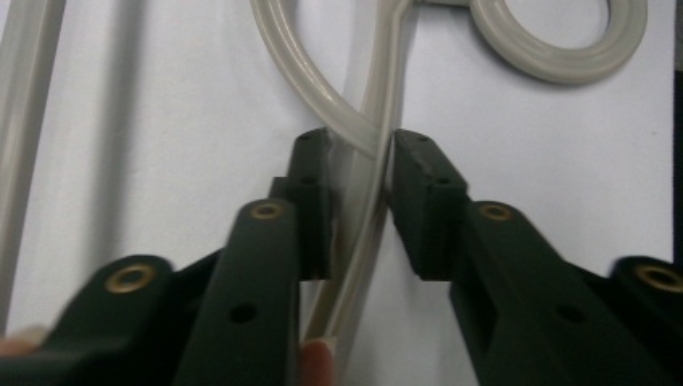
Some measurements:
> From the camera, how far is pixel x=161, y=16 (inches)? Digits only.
4.8
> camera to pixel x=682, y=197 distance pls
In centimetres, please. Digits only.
11.1
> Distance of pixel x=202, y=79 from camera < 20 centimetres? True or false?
True
